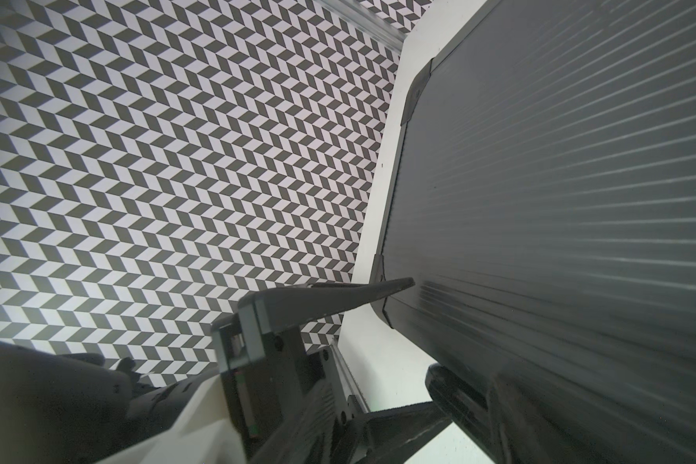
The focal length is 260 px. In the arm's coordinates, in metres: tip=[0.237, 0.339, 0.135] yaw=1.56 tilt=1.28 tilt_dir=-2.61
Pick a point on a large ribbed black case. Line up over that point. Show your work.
Large ribbed black case: pixel (568, 231)
Going straight down, the gripper lands at: (475, 385)
Error right in the image: about 0.053 m
Error up in the image: about 0.048 m
Image right, in the arm's axes = (cos(yaw), sin(yaw)) = (cos(1.56), sin(1.56)) = (0.011, 1.000)
Image up, in the arm's axes = (-sin(yaw), cos(yaw)) = (-1.000, 0.011)
Move = error right * image right + error up * image up = 0.053 * (0.011, 1.000) + 0.048 * (-1.000, 0.011) = (-0.047, 0.054) m
Goal = tip + move = (0.237, 0.339) + (-0.047, 0.054) = (0.190, 0.393) m
Length of the move = sqrt((-0.047)^2 + 0.054^2) = 0.072 m
Already lined up (within 0.02 m)? 0.072 >= 0.02, so no
